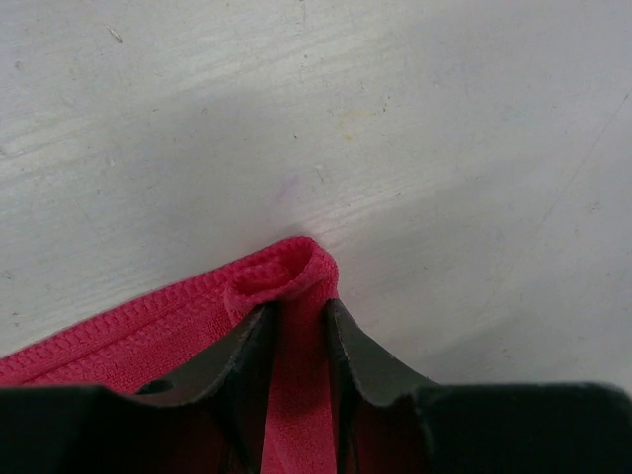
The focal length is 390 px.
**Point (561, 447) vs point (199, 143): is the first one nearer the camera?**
yes

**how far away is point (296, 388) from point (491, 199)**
about 0.117 m

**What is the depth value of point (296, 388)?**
about 0.162 m

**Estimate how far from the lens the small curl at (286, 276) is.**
about 0.152 m

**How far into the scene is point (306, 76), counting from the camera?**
about 0.138 m

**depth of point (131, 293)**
about 0.146 m

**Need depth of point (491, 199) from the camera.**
about 0.169 m

